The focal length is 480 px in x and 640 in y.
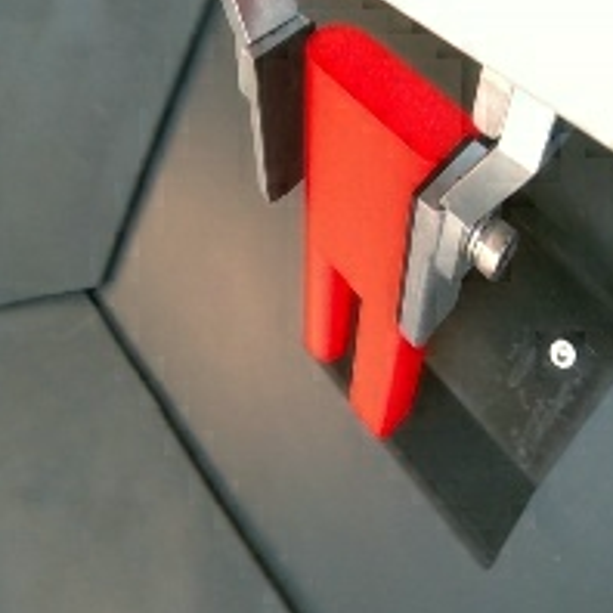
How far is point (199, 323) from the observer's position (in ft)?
1.105

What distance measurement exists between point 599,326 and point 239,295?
0.206 m

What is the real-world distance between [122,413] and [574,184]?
0.996 feet

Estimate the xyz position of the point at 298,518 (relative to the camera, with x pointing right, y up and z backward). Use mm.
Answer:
(-5, -100, -300)

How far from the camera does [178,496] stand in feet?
1.063

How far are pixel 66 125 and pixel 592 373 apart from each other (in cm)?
33.7

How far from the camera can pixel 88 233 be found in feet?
1.200

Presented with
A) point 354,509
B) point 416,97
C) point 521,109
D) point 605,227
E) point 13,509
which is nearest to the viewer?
point 521,109

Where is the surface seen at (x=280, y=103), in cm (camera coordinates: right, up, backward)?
(-0.7, 4.3, -13.8)

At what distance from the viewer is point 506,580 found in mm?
237

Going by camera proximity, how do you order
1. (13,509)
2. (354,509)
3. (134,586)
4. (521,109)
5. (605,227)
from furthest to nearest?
(13,509) > (134,586) > (354,509) > (605,227) > (521,109)

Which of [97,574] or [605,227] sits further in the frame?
[97,574]

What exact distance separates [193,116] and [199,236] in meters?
0.061

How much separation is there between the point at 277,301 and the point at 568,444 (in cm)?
17.2

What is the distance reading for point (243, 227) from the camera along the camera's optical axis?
0.315 meters

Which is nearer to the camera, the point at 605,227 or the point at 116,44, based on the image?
the point at 605,227

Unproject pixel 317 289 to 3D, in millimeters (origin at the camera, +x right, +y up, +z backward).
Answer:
(4, 5, -185)

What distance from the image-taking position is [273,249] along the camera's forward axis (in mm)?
303

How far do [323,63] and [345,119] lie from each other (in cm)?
1.3

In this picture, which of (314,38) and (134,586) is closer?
(314,38)

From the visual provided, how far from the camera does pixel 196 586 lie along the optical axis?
30.1 centimetres

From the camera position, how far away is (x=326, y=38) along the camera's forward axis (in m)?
0.132

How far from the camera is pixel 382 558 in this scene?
272 mm
